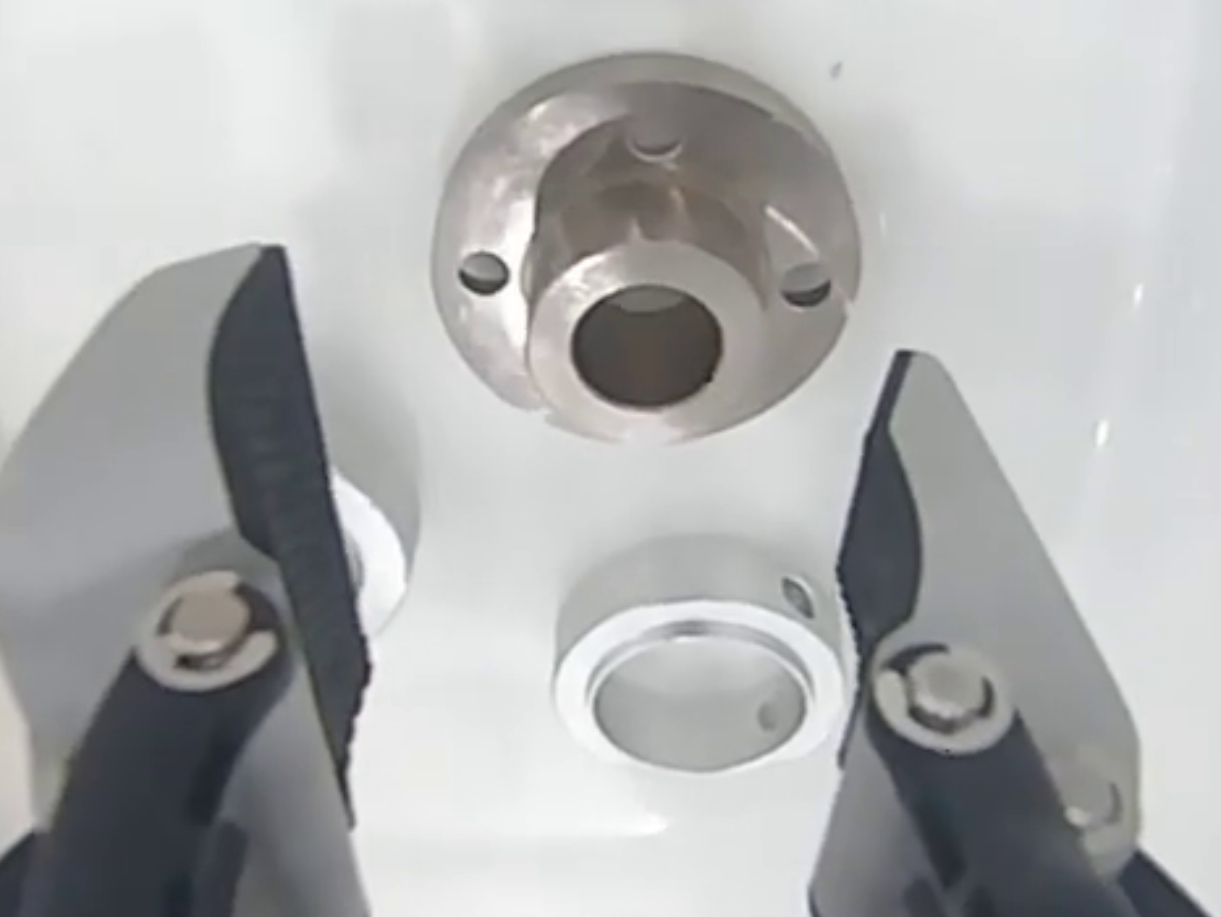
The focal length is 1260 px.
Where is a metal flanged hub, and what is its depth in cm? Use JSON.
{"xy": [651, 252], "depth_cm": 14.6}
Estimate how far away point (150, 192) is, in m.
0.171
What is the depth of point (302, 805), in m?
0.088
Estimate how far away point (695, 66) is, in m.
0.153
